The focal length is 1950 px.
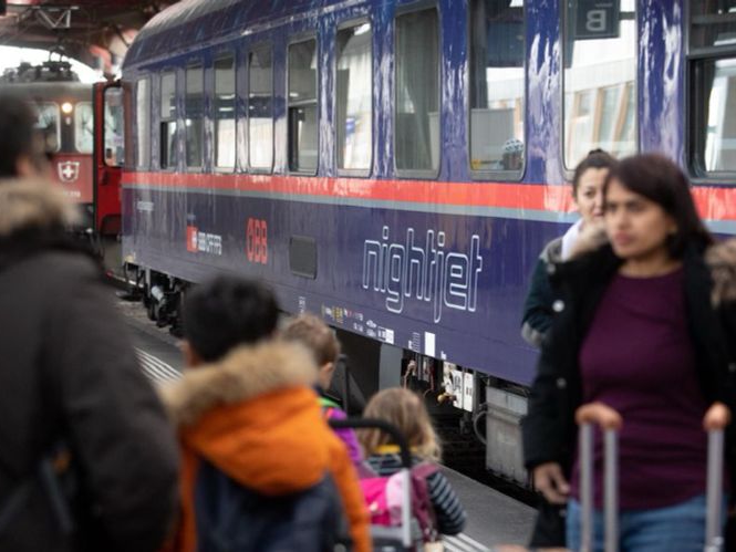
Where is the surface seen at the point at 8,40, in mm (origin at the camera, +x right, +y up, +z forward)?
(-9403, 6165, 51216)

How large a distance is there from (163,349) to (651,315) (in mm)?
14742

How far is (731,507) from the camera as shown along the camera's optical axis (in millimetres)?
4416

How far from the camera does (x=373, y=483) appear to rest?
527cm

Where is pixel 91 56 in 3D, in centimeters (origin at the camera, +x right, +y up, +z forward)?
(-708, 561, 5006)

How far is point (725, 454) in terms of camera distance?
173 inches

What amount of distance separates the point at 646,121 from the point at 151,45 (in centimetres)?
1191

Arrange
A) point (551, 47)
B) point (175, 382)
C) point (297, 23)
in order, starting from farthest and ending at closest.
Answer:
point (297, 23), point (551, 47), point (175, 382)

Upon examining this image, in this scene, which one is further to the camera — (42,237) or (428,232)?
(428,232)

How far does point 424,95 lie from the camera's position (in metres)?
10.9

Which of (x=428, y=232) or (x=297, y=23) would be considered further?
(x=297, y=23)

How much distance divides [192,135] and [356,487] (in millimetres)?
13251

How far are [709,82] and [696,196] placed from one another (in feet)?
1.49

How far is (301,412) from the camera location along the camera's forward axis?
3.97 m

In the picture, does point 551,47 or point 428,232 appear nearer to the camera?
point 551,47

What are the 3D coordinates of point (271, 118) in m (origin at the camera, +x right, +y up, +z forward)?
(-0.70, 1.15, 14.24)

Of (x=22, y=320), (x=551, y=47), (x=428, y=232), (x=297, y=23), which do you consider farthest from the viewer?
(x=297, y=23)

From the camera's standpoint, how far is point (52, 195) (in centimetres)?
347

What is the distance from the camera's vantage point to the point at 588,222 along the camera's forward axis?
6089 mm

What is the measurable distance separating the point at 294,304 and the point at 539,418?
934cm

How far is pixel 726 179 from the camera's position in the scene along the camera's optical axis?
7.43 meters

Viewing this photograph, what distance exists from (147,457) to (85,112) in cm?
2941

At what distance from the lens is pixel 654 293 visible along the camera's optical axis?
4398mm
